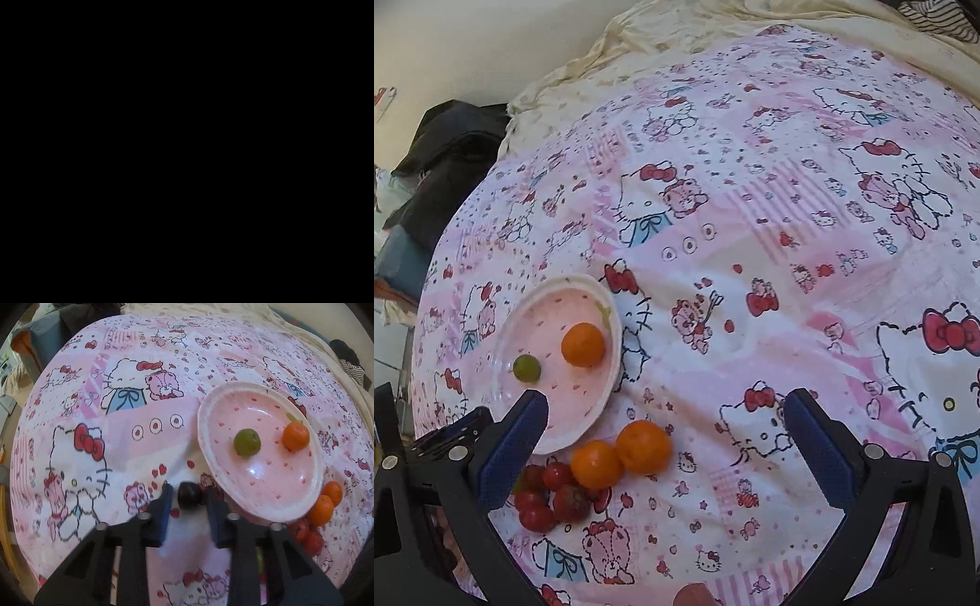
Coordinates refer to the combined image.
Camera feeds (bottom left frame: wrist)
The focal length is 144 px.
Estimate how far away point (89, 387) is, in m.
0.152
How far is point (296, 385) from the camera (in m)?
0.230
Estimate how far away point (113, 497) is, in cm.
12.2
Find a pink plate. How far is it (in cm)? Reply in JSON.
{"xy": [257, 503], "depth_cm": 12.7}
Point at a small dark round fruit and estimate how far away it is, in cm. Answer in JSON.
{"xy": [189, 494], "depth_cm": 11.1}
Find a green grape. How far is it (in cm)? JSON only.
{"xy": [246, 442], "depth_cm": 14.6}
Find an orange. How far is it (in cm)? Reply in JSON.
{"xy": [295, 436], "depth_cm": 15.3}
